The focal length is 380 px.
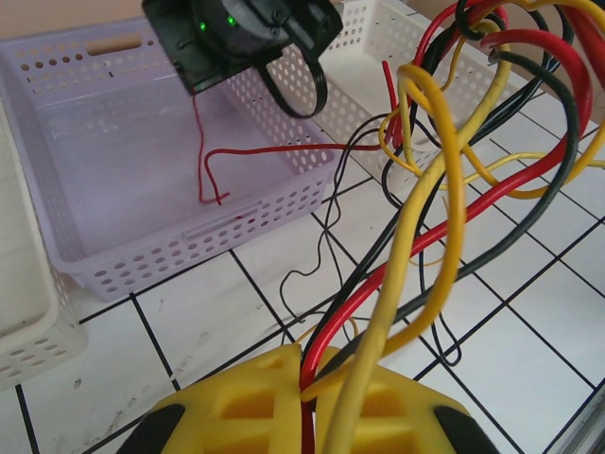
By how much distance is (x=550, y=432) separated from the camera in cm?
30.3

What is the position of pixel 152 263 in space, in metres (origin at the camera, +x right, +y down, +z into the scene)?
(-0.125, 0.029, 0.315)

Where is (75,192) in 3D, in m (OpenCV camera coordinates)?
(-0.241, -0.039, 0.396)

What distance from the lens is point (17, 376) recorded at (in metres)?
0.278

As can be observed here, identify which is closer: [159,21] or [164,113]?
[159,21]

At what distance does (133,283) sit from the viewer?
0.325 meters

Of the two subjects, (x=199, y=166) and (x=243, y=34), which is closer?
(x=243, y=34)

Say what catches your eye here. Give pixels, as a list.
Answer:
- cables (390, 278)

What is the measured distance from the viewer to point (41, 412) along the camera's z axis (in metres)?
0.276

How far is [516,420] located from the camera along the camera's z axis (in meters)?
0.306

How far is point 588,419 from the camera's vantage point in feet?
1.025

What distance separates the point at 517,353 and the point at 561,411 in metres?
0.053

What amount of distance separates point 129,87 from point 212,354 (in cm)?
39.1

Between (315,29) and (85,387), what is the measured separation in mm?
303

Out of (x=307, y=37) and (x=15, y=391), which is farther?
(x=15, y=391)

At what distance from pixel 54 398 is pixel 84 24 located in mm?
491

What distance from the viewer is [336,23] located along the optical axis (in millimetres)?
189

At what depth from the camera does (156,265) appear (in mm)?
322
